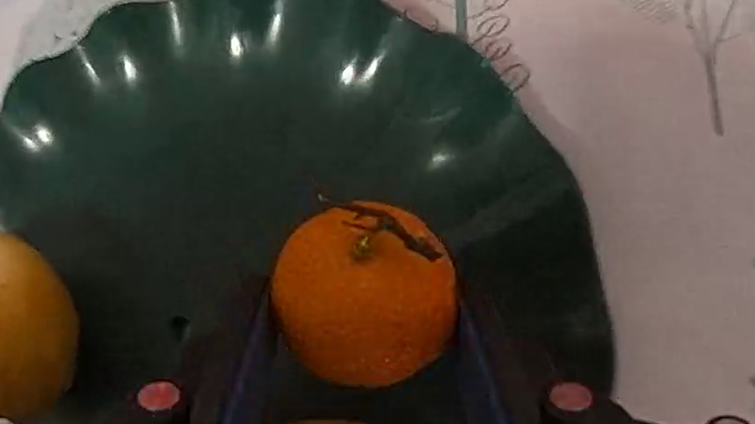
Would the dark green scalloped plate at <197, 139> appear on the right or left if this photo were shown mirrored?
Right

Would pulling the dark green scalloped plate at <197, 139> to the right bring it closer to the centre of the photo?
Yes

